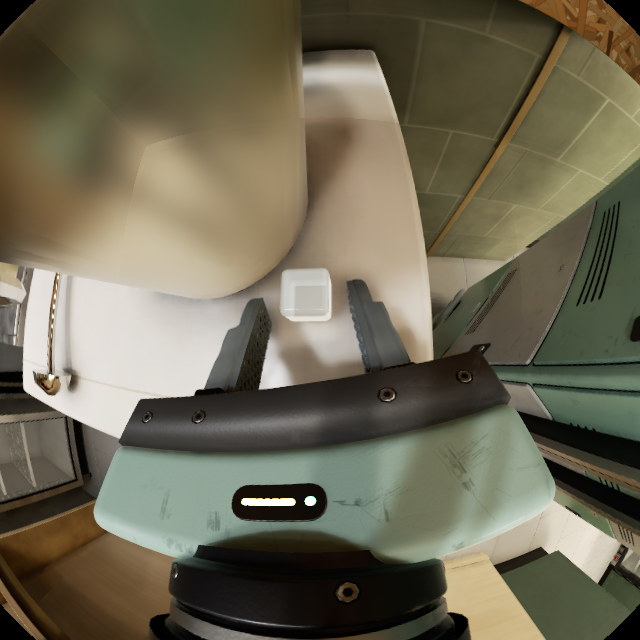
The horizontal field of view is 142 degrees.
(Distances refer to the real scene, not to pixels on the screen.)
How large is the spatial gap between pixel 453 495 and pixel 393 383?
0.032 m

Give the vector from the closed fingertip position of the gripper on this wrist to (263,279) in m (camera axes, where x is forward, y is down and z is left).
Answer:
(0.022, -0.018, 0.032)

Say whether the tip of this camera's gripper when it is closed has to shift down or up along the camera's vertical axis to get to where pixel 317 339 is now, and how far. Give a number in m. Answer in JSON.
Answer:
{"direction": "down", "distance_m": 0.022}

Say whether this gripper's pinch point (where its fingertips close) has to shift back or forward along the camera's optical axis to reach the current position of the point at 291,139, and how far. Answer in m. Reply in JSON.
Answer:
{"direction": "back", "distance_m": 0.064}

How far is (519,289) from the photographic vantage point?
0.354 m

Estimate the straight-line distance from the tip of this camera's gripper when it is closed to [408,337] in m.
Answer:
0.068

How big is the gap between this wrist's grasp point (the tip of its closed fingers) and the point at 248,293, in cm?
4.8

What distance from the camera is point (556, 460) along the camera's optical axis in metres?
0.225

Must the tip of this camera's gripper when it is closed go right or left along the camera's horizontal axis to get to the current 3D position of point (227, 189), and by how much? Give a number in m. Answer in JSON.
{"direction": "left", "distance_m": 0.024}

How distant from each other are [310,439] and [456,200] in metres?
0.769

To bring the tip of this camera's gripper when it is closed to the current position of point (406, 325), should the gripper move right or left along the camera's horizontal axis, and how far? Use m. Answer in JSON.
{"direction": "right", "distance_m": 0.063}

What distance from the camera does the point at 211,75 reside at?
0.035 m

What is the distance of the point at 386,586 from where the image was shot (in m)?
0.022

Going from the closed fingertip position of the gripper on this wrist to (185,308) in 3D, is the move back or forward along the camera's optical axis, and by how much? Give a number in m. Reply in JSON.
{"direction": "forward", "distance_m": 0.026}

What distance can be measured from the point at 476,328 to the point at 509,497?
479 mm

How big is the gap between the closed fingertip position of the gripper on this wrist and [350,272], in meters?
0.039

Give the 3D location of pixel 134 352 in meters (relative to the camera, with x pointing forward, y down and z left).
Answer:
(0.178, 0.028, 0.157)

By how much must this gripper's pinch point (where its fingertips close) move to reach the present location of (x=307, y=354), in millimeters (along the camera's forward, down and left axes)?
(11, 32, 0)

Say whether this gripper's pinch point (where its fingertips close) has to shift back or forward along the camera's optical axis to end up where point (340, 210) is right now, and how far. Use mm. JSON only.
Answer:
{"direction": "forward", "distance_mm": 24}

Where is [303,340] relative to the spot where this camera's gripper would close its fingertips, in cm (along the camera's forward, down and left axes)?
(1.3, 2.3, 0.3)
